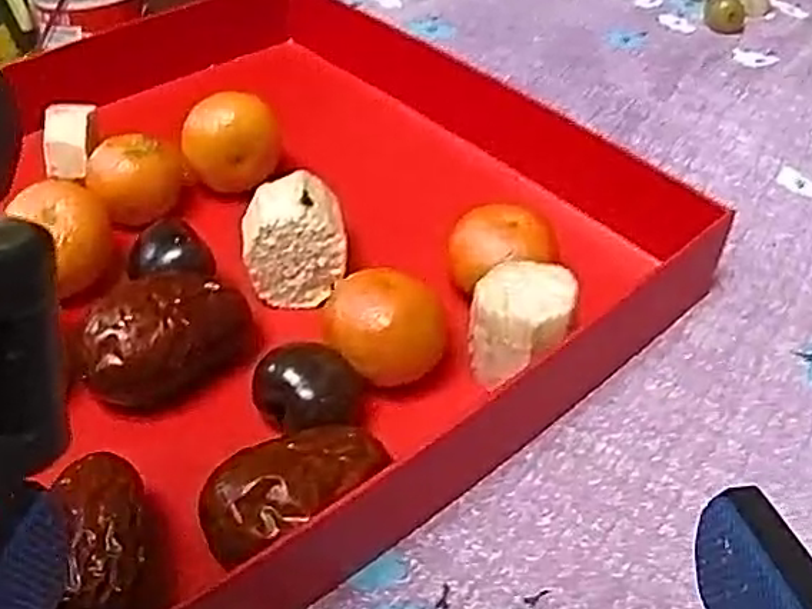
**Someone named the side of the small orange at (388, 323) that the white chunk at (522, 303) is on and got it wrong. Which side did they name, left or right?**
Left

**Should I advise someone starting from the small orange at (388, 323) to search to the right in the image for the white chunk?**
Yes

